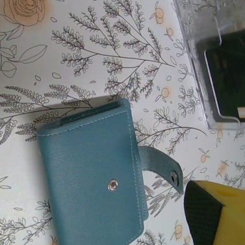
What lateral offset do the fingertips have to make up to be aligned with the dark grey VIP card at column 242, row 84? 5.6 in to the right
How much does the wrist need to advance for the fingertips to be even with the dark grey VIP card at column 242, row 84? around 5.8 in
